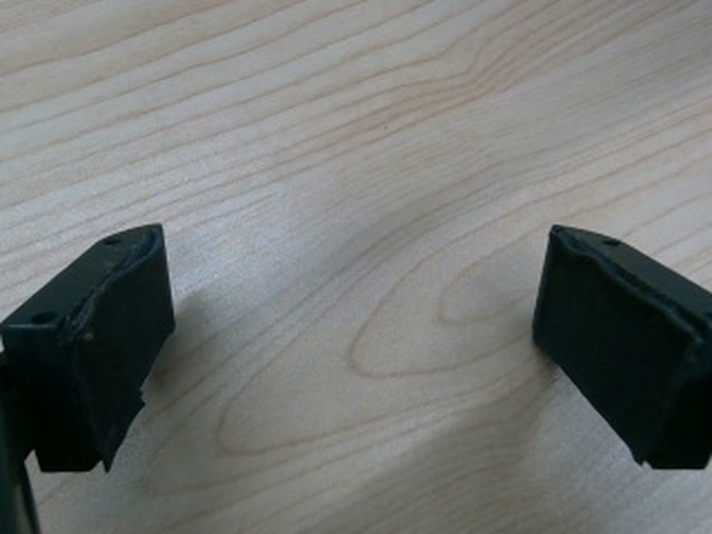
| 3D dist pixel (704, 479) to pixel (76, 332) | 116 mm |
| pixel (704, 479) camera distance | 98 mm |
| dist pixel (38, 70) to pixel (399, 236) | 112 mm |
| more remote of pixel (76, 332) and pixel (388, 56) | pixel (388, 56) |
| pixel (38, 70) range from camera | 130 mm |
